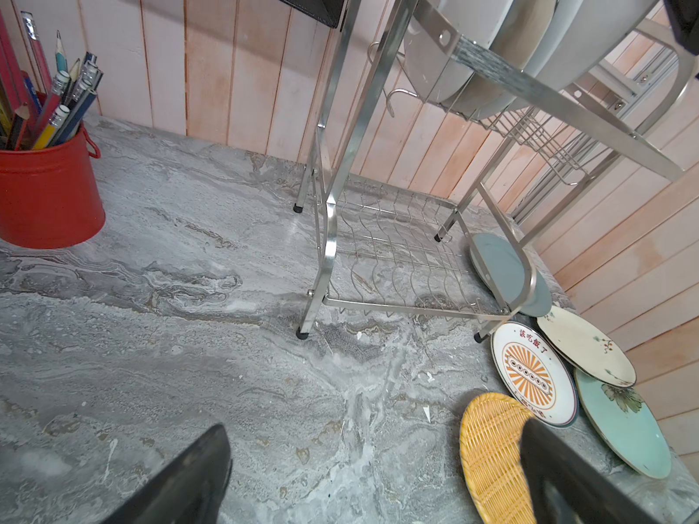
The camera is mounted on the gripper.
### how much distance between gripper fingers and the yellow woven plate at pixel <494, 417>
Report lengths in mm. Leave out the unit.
390

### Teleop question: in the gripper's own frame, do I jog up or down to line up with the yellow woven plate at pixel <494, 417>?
down

